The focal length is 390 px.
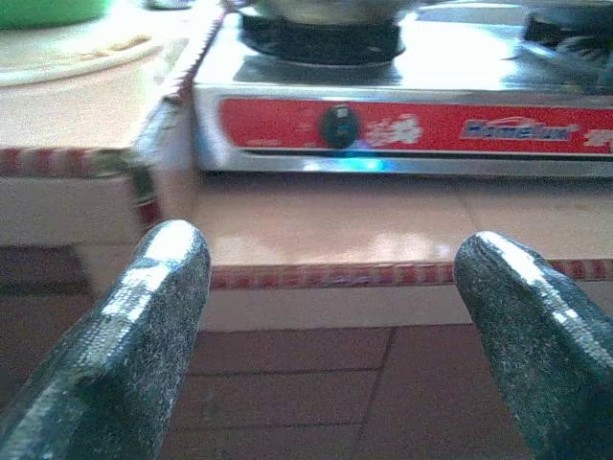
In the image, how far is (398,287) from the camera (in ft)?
1.056

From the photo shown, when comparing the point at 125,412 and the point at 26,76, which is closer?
the point at 125,412

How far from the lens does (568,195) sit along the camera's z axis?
41.0 centimetres

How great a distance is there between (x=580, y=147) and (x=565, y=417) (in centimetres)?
41.2

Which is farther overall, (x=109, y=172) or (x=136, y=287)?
(x=109, y=172)

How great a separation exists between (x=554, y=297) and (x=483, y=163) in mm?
347

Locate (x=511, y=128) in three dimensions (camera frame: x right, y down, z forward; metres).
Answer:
(0.197, -0.097, 0.380)

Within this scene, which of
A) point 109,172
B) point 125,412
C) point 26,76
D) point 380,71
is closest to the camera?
point 125,412

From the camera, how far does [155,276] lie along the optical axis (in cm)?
7.3

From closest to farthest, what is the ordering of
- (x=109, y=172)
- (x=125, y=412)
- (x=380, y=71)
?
(x=125, y=412)
(x=109, y=172)
(x=380, y=71)

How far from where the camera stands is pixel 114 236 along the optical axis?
272mm

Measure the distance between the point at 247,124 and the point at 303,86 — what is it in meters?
0.063

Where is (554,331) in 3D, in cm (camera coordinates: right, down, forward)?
(4.1, 1.8, 6.6)

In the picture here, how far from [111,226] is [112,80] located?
0.526 ft

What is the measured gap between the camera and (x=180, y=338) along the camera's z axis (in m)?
0.079

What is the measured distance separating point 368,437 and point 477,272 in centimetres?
69.7

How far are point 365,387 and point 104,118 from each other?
47.0 cm

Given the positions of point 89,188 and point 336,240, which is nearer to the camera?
point 89,188

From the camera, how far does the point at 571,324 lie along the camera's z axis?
0.064 metres

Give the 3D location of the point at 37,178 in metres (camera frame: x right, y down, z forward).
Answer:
(-0.171, -0.031, 0.240)

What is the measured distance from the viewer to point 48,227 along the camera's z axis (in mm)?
264

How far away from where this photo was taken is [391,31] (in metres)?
0.422

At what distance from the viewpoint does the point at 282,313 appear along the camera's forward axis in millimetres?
335
